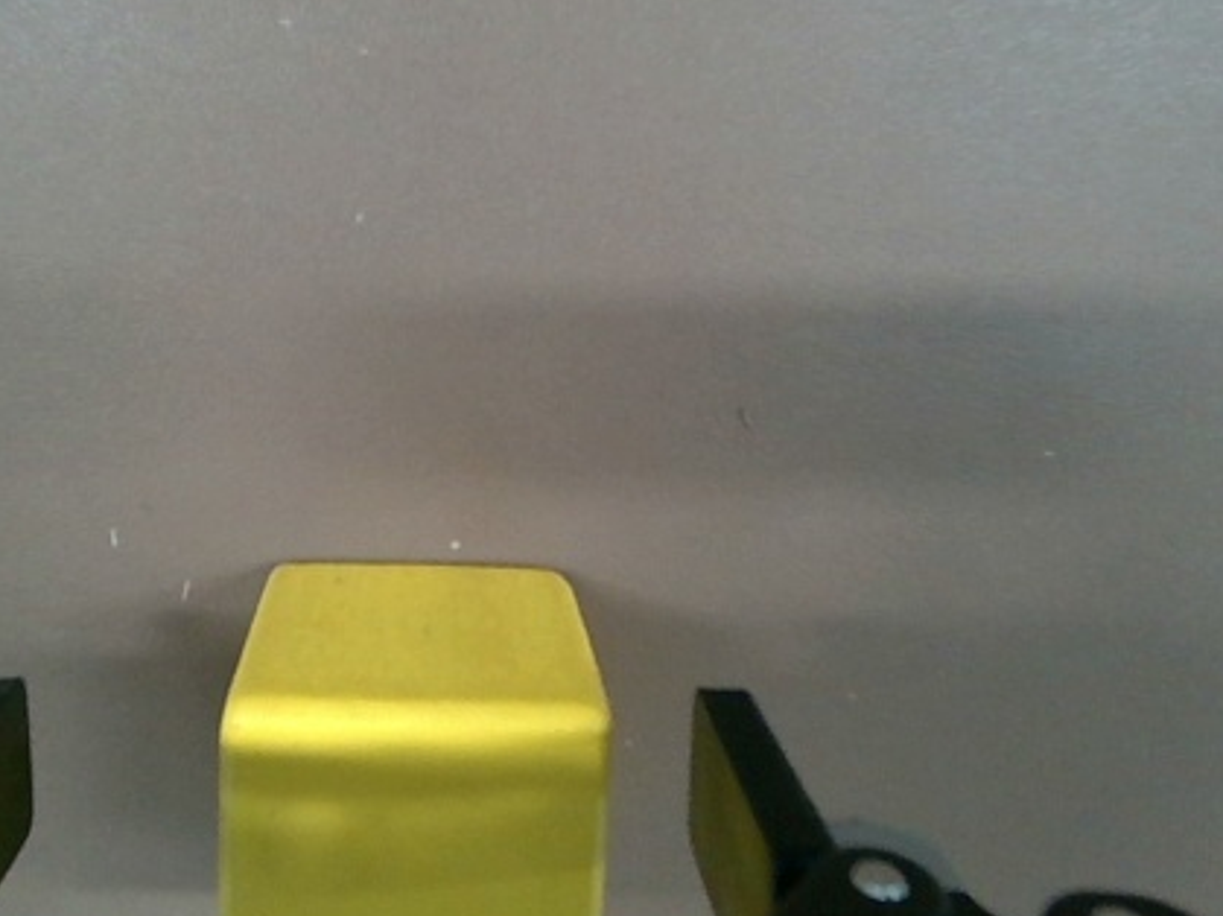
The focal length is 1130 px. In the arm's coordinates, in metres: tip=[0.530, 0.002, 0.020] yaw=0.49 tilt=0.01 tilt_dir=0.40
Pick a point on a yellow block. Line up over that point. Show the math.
Yellow block: pixel (415, 716)
Where the gripper would land: (370, 716)
Offset right in the picture: about 0.007 m
Offset up in the picture: about 0.010 m
Picture right, in the arm's axes = (cos(yaw), sin(yaw)) = (cos(0.49), sin(0.49)) = (0.882, 0.471)
Picture up, in the arm's axes = (-sin(yaw), cos(yaw)) = (-0.471, 0.882)
Move = offset right * picture right + offset up * picture up = 0.007 * (0.882, 0.471) + 0.010 * (-0.471, 0.882) = (0.001, 0.012) m
Target = tip + move = (0.530, 0.002) + (0.001, 0.012) = (0.531, 0.014) m
Length of the move = sqrt(0.001^2 + 0.012^2) = 0.012 m
Lined up before moving (within 0.02 m)? 0.012 < 0.02, so yes
